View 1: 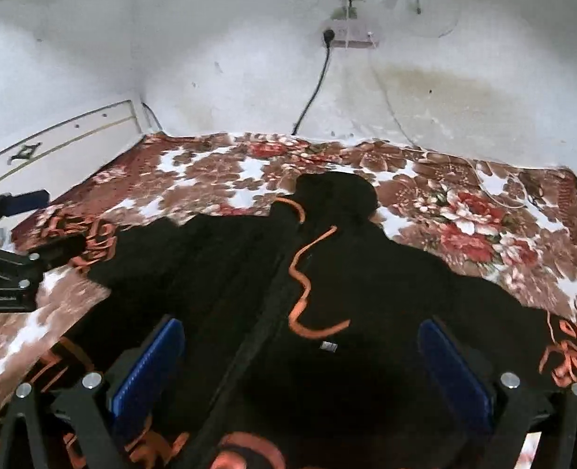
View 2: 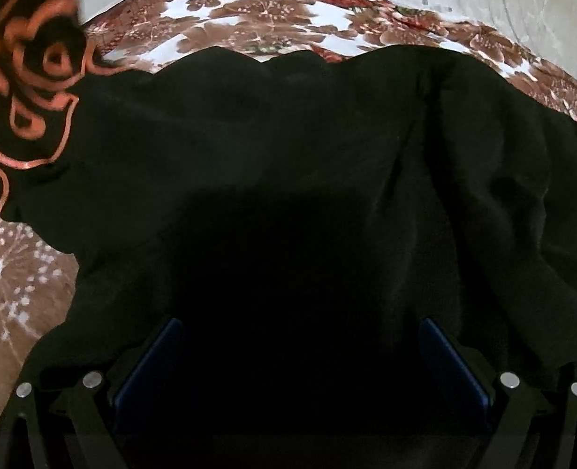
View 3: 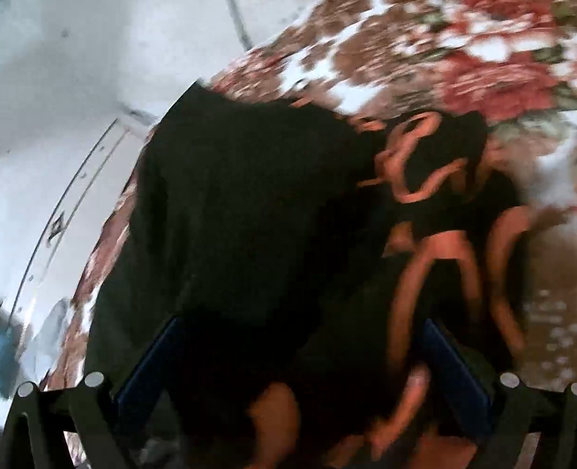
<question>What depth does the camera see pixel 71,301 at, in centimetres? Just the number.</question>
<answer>82.5</answer>
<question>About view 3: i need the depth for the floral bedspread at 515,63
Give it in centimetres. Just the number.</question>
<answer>19.0</answer>
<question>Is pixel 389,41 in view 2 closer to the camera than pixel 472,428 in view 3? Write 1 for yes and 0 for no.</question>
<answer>0</answer>
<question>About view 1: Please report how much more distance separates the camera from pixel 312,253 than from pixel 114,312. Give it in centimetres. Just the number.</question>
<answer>12.8</answer>
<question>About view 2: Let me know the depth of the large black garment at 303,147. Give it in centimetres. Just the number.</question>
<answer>16.3</answer>
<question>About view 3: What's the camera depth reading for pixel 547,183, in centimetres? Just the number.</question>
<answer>13.4</answer>
